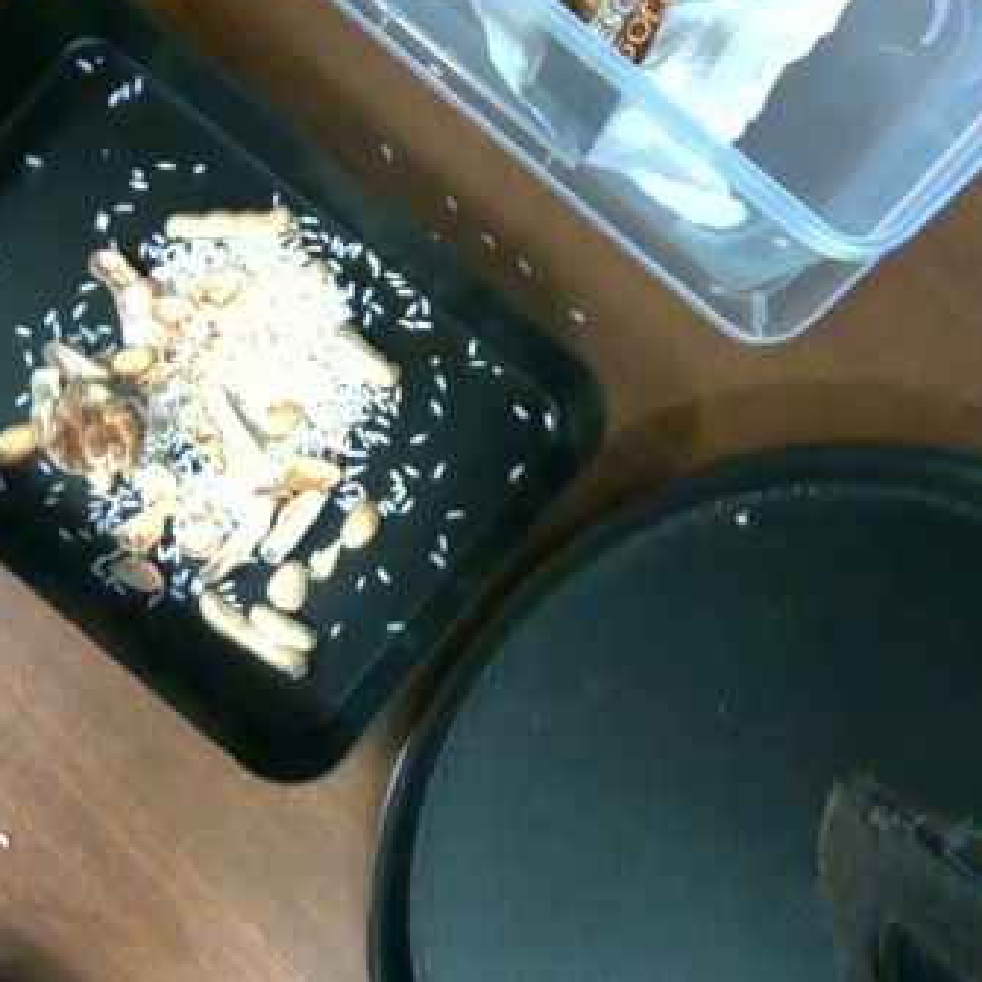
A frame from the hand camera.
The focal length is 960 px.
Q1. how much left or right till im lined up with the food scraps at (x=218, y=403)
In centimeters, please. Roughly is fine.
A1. left by 6

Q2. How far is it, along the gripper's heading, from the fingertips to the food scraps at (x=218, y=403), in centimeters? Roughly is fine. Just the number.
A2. 28

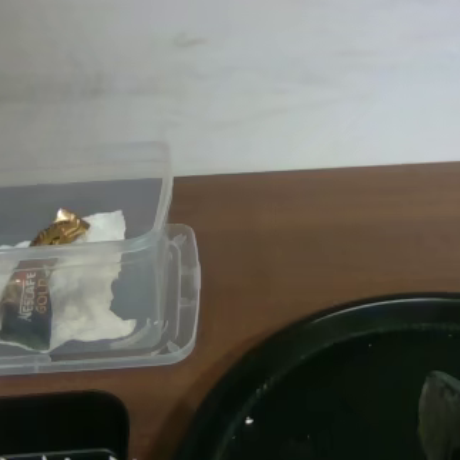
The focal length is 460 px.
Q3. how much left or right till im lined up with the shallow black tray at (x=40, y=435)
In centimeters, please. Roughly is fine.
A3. left by 9

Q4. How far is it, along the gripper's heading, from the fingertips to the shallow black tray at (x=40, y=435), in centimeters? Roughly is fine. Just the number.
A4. 12

